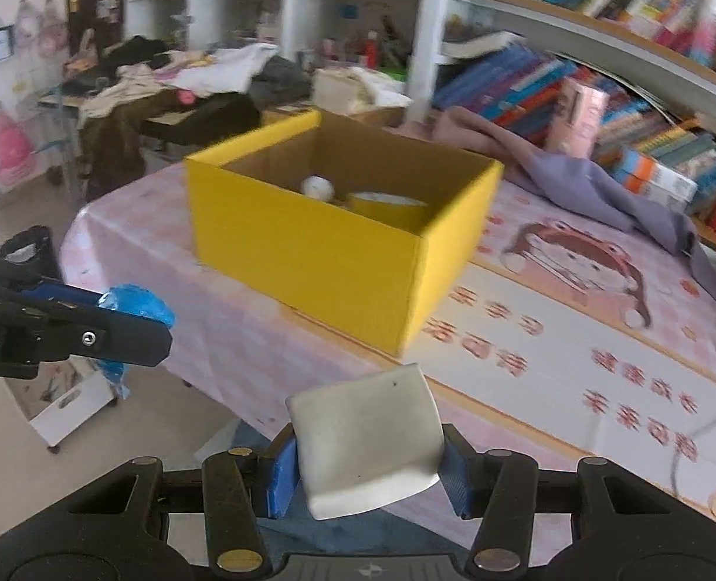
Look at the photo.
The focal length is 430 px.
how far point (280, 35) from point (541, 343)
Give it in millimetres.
977 millimetres
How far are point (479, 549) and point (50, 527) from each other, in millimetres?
69 millimetres
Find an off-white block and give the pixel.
(365, 444)
